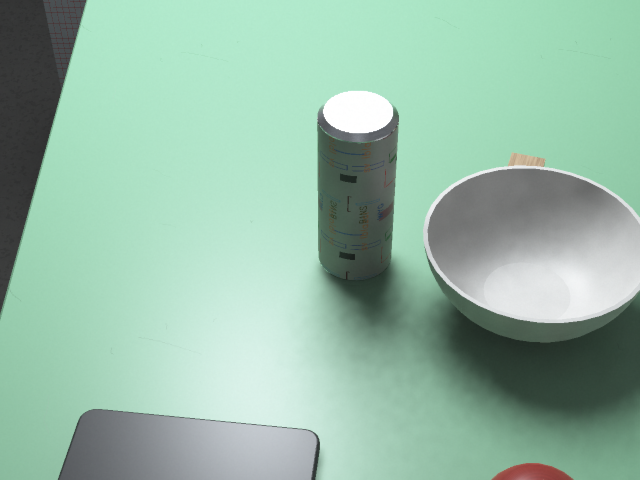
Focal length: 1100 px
> The can located at (x=356, y=184) is how far from the camera (cm)?
About 71.8 cm from the camera.
> Tell me the distance between the camera and the bowl located at (x=534, y=252). In cm, please.
It's about 79.8 cm away.
> Range to the spot at pixel (x=367, y=156) (cm)?
Estimated at 70.3 cm.
> how far away is the spot at pixel (x=601, y=352) from the camera in this shot
In cm, please.
Approximately 73.8 cm.
> Depth reading at the spot at pixel (x=533, y=275) (cm)?
Looks like 78.4 cm.
> How far off is the spot at pixel (x=31, y=120) from whoever took this picture (cm)?
The spot at pixel (x=31, y=120) sits about 246.1 cm away.
